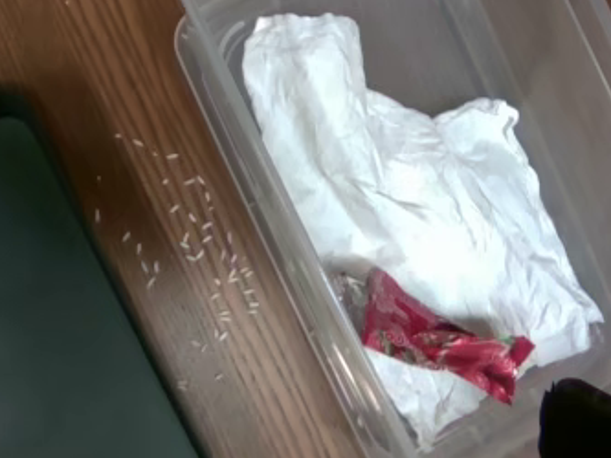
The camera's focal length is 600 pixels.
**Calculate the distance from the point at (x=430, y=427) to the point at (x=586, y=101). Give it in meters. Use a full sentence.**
Going straight from the point at (x=430, y=427) to the point at (x=586, y=101) covers 0.209 m.

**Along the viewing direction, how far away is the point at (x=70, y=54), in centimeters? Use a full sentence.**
The depth of the point at (x=70, y=54) is 32.9 cm.

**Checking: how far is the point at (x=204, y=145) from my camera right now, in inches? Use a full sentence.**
The camera sees the point at (x=204, y=145) at a depth of 13.7 in.

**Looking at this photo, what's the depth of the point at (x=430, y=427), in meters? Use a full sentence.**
Relative to the camera, the point at (x=430, y=427) sits at a depth of 0.372 m.

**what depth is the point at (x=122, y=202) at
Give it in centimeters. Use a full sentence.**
The point at (x=122, y=202) sits 33.8 cm from the camera.

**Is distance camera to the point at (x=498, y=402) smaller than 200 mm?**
No.

